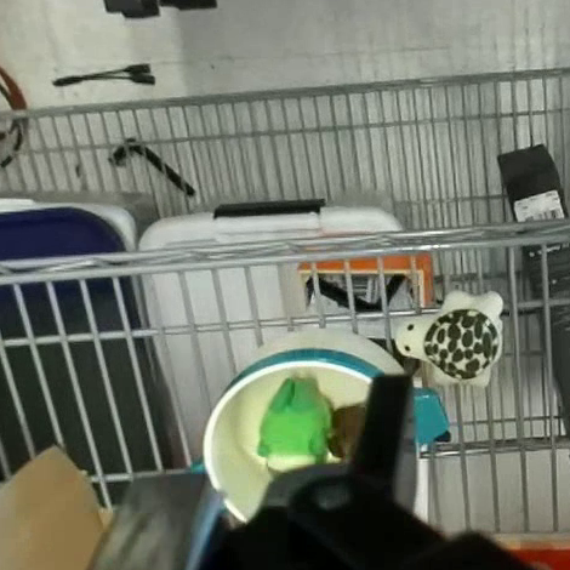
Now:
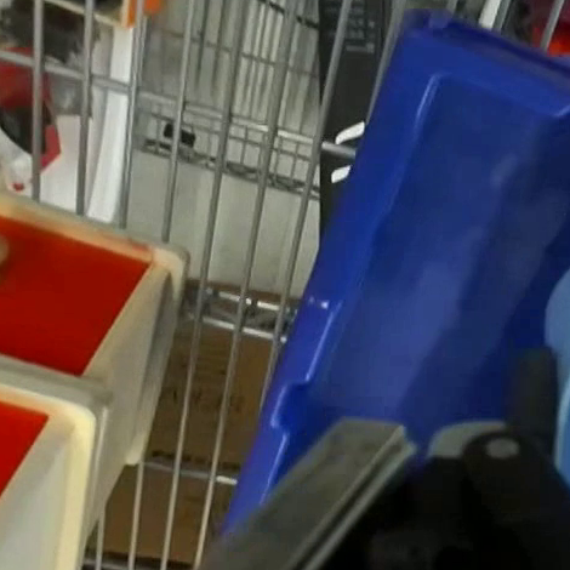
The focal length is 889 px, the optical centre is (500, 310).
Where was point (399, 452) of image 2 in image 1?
on the gripper
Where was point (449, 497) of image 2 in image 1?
on the gripper
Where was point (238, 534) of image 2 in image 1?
on the gripper
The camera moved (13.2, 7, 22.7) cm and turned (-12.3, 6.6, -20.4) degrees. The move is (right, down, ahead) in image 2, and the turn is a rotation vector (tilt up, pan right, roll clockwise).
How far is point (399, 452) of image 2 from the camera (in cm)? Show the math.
Match in image 1: it moves with the camera, so can't triangulate
Depth by eye ≈ 12.6 cm
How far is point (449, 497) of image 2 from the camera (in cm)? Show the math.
Match in image 1: it moves with the camera, so can't triangulate
Depth by eye ≈ 11.8 cm
